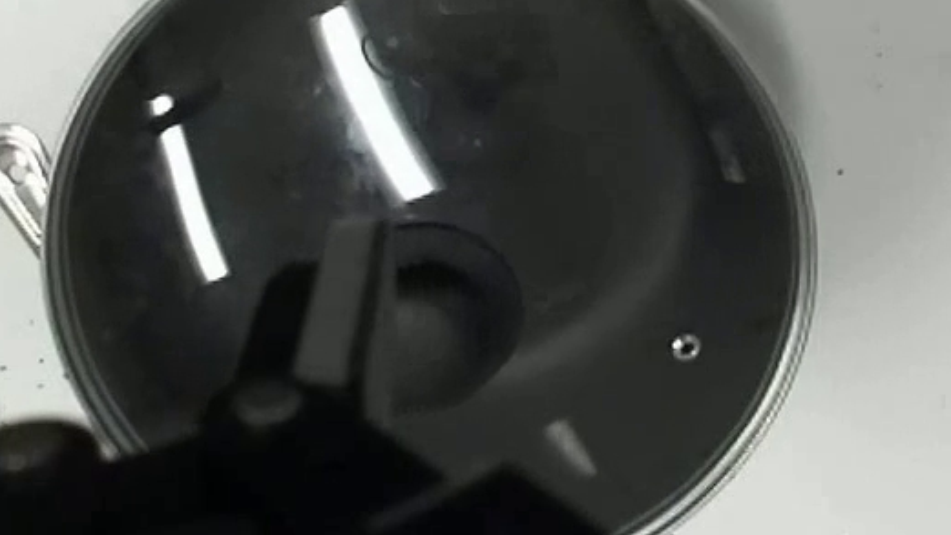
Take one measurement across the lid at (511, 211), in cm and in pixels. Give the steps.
True size ~ 24.3 cm
Edges: (69, 131), (803, 265)
Apparent size = sqrt((803 - 69)**2 + (265 - 131)**2) = 746 px
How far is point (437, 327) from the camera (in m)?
0.379
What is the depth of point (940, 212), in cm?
54.5
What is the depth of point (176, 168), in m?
0.513
